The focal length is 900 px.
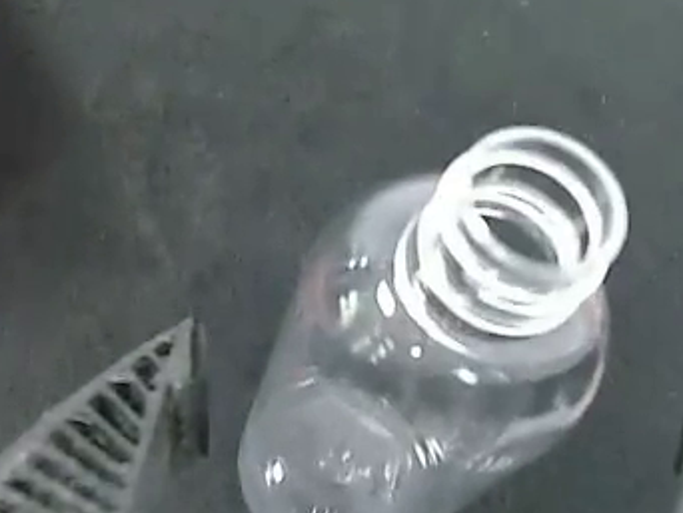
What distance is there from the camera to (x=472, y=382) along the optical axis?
107 mm

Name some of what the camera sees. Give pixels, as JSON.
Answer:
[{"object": "clear bottle", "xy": [436, 378]}]

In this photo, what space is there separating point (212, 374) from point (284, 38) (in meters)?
0.093

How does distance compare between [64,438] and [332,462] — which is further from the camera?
[332,462]

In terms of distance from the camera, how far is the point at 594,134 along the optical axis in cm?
23.6

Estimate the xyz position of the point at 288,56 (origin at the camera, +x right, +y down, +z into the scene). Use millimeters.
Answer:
(-13, -51, 230)

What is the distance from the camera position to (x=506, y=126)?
0.232 m

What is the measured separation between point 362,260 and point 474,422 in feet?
0.079

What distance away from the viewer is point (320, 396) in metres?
0.125

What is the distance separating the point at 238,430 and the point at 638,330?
3.71 inches

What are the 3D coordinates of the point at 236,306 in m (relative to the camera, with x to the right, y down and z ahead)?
(-0.023, 0.011, 0.196)

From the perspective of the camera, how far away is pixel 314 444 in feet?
0.442

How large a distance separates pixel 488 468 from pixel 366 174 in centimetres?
10.7

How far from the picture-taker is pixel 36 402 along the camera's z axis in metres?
0.178

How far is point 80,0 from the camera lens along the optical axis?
8.92 inches

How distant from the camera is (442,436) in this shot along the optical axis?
117 mm

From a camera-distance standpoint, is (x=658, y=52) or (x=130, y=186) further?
(x=658, y=52)

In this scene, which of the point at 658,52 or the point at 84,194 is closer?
the point at 84,194
